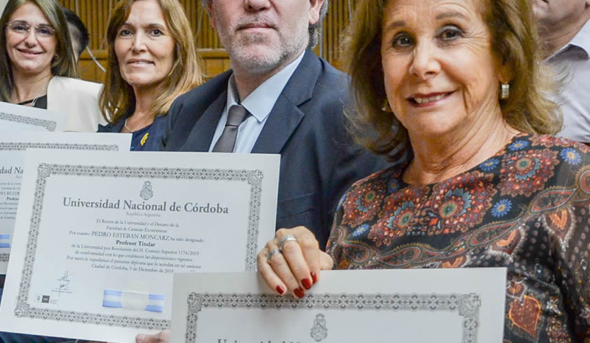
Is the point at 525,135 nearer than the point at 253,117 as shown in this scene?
Yes

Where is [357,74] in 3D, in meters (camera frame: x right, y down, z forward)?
(0.11, -0.17, 1.57)

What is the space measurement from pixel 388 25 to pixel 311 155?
417mm

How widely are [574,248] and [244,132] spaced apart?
870 mm

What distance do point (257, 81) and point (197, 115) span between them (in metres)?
0.21

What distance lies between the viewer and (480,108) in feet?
4.47

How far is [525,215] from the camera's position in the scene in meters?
1.22

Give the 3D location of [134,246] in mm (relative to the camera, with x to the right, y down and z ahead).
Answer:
(-272, 128, 1479)

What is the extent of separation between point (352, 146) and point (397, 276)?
69cm

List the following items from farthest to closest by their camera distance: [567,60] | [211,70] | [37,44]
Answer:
[211,70] > [37,44] > [567,60]

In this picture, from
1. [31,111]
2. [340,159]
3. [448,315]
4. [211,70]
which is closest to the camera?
[448,315]

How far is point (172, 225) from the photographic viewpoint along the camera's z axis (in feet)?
4.79

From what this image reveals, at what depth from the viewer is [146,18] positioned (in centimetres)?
298

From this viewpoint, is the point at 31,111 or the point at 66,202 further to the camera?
the point at 31,111

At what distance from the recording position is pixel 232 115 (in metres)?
1.91

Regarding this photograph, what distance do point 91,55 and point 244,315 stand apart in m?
5.94

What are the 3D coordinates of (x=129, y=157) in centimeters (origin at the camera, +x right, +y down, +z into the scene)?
(-29, -2, 152)

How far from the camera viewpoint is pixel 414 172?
56.9 inches

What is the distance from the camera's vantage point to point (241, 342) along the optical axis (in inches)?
43.9

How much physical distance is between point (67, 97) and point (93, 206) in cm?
190

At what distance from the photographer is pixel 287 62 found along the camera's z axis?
191cm

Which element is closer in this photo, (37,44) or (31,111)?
(31,111)

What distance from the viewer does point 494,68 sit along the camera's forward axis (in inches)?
54.6
